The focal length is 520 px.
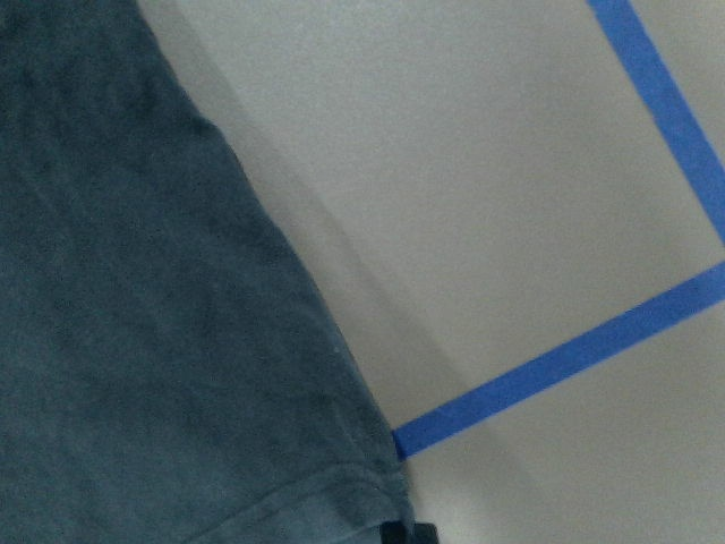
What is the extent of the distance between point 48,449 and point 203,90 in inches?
5.45

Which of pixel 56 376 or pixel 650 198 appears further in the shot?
pixel 56 376

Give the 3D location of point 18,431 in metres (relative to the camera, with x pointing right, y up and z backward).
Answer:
(-0.124, -0.058, -0.187)

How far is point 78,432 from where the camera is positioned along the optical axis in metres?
0.183

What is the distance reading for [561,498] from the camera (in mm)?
171

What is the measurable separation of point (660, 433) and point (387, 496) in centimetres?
8.9

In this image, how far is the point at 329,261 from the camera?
17.1 cm

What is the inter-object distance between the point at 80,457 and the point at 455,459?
131 millimetres

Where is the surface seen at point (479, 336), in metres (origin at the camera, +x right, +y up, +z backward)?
(0.038, -0.021, -0.168)

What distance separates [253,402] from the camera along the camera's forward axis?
174mm

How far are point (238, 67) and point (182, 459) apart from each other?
13.3 centimetres

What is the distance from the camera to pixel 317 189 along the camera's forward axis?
17.2 cm

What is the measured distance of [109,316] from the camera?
0.594 feet

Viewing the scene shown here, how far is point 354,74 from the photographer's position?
0.554 feet

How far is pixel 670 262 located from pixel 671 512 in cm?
8.1

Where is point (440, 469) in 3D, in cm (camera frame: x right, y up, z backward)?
(2.6, -6.7, -17.5)

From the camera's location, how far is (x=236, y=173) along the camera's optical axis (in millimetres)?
176

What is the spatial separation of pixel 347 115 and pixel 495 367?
9.5cm

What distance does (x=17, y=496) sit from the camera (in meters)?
0.190

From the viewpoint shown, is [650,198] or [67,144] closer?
[650,198]
